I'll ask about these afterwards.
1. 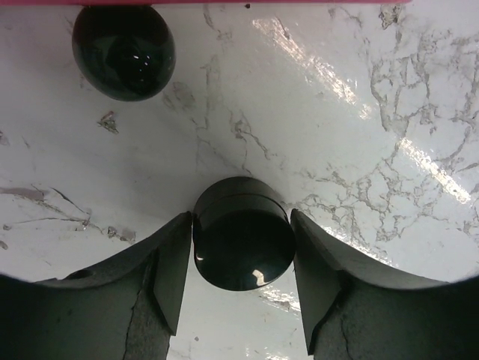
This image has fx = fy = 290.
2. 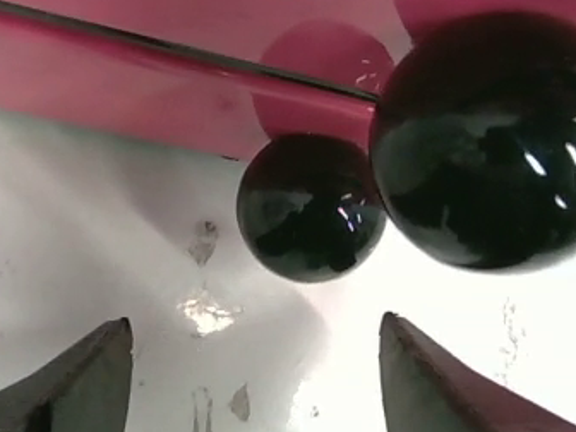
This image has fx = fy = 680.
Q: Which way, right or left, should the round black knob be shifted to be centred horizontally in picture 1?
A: right
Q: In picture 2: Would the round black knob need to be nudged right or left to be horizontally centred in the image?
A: left
